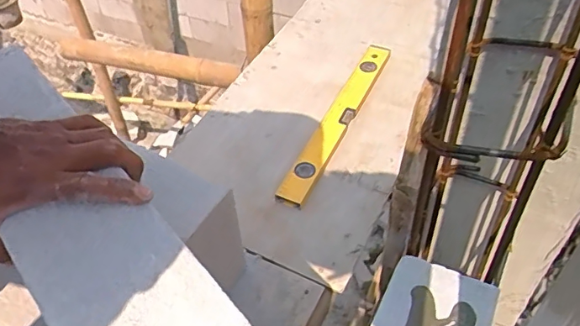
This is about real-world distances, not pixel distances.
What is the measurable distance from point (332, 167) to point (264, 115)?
0.201 meters

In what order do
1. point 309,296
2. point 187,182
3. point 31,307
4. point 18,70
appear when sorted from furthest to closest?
point 309,296 → point 187,182 → point 31,307 → point 18,70

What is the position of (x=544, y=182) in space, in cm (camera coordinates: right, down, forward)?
(33.8, 2.6, 67.3)

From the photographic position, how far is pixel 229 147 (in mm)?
959

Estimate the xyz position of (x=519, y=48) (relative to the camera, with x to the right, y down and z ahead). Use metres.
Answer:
(0.255, -0.128, 0.563)

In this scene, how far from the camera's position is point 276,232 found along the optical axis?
2.731 ft

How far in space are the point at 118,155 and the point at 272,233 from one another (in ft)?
1.510

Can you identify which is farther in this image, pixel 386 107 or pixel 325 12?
pixel 325 12

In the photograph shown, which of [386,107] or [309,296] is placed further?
[386,107]

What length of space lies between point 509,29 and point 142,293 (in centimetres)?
48.8

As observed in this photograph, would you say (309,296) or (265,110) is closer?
(309,296)

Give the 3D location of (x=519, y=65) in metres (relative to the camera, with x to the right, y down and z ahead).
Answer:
(0.263, -0.112, 0.582)

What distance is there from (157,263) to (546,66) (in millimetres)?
474

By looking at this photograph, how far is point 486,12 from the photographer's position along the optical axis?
1.834 ft

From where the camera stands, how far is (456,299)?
48.5 centimetres

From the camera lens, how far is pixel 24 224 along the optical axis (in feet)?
1.236

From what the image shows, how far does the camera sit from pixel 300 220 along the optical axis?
0.848 metres

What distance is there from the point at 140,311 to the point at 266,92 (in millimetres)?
823

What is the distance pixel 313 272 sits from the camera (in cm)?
80.2

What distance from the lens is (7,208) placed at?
1.187 ft

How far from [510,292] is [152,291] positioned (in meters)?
0.720

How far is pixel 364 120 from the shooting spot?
102.1 cm

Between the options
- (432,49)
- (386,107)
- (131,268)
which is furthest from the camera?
(432,49)
